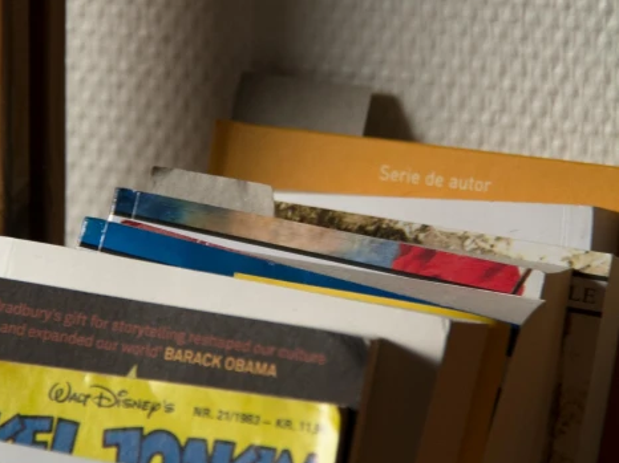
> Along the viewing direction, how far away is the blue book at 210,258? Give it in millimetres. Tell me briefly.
Close to 490 mm.
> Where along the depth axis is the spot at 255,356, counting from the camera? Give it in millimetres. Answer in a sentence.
I'd estimate 441 mm.
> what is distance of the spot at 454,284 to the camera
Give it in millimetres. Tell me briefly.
484 mm from the camera.
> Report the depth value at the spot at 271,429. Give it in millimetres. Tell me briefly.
Depth: 431 mm.
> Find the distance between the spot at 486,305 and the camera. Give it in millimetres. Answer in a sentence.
I'd estimate 469 mm.
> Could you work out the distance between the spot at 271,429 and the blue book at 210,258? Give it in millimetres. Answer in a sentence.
It's about 77 mm.
